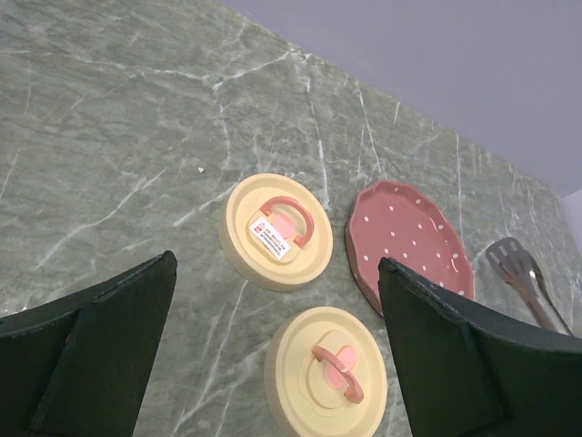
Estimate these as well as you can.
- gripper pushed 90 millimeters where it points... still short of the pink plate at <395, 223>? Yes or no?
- Yes.
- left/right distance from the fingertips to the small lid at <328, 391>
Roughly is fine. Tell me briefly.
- Approximately 38 millimeters right.
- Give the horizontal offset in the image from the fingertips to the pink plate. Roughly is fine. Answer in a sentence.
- I'd say 134 millimeters right.
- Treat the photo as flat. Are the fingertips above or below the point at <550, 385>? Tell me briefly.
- In the photo, the fingertips are above the point at <550, 385>.
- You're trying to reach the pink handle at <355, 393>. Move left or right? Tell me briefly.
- Right, judging by the image.
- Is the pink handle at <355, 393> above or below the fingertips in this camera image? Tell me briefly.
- The pink handle at <355, 393> appears below the fingertips in the camera image.
